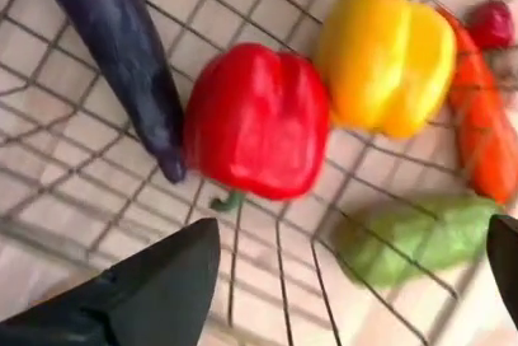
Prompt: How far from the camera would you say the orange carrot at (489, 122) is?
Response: 0.279 meters

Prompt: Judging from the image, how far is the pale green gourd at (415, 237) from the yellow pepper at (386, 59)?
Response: 0.115 meters

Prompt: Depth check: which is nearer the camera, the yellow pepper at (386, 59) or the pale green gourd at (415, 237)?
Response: The yellow pepper

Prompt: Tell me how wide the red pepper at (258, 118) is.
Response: 0.076 meters

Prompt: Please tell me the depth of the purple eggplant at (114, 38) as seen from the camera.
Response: 0.225 meters

